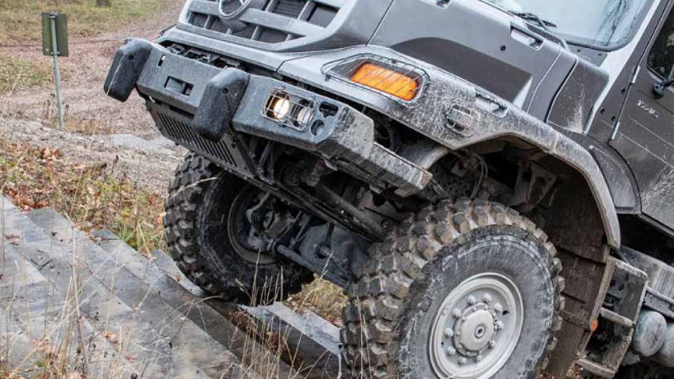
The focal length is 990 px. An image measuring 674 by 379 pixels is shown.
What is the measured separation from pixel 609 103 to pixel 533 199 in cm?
63

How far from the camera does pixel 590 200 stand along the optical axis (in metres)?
4.86

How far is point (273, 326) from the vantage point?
5.93 m

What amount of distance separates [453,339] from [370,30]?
1.44 metres

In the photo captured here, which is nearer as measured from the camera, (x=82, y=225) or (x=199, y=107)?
(x=199, y=107)

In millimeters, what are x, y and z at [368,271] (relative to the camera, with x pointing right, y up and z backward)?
(137, -357, -4313)

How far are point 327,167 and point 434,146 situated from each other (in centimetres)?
52

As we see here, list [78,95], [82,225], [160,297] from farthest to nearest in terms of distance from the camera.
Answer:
1. [78,95]
2. [82,225]
3. [160,297]

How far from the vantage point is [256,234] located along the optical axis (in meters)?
5.87

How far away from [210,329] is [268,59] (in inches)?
74.9

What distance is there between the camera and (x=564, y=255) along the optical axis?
502 cm

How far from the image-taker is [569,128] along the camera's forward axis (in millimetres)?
4565

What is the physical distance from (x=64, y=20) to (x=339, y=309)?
8705 mm

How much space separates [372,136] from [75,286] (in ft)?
4.12

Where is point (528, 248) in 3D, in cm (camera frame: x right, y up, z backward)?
(88, -27, -449)

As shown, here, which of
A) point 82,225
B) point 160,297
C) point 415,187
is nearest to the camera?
point 415,187

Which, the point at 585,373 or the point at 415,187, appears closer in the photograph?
the point at 415,187

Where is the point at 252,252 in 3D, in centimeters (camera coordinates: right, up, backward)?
(-50, -38, -598)

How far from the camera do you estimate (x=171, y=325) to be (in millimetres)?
5297

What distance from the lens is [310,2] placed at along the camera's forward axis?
14.2 ft

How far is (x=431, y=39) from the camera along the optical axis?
14.0 feet

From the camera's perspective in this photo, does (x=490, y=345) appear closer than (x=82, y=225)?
Yes

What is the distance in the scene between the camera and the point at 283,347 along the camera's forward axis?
5.39 meters
